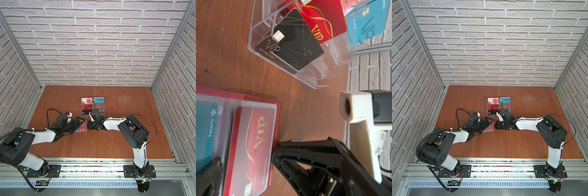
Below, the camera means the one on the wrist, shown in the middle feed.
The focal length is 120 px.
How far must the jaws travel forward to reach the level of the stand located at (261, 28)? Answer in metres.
0.070 meters
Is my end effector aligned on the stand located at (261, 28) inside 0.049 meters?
No
